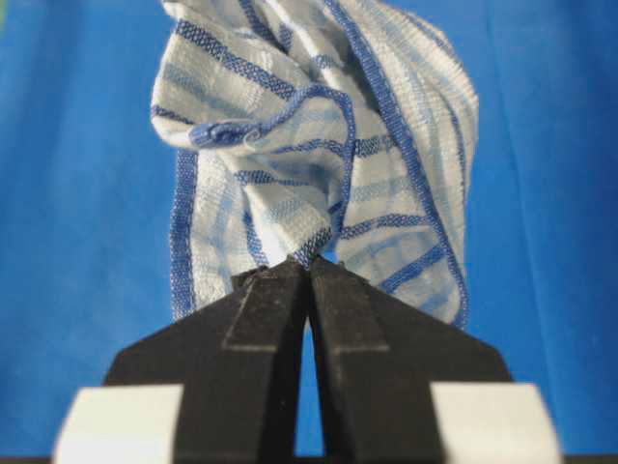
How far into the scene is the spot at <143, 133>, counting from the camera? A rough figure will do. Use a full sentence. The camera's distance to the spot at <143, 133> comes out to 22 in.
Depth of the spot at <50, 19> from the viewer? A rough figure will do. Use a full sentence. The spot at <50, 19> sits 24 in from the camera.
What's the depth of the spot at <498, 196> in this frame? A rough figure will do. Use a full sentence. Measured from the camera, the spot at <498, 196> is 20 in away.
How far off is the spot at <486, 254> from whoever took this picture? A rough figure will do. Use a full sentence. In this image, the depth of the spot at <486, 254> is roughly 20 in.
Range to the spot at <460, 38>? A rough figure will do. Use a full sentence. The distance from the camera to the spot at <460, 38> is 22 in.
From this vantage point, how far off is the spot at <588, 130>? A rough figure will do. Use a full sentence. From the viewpoint of this photo, the spot at <588, 130> is 21 in away.
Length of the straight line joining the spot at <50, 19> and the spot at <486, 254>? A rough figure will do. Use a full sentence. Measured in 3D, the distance from the spot at <50, 19> to the spot at <486, 254> is 18 in.
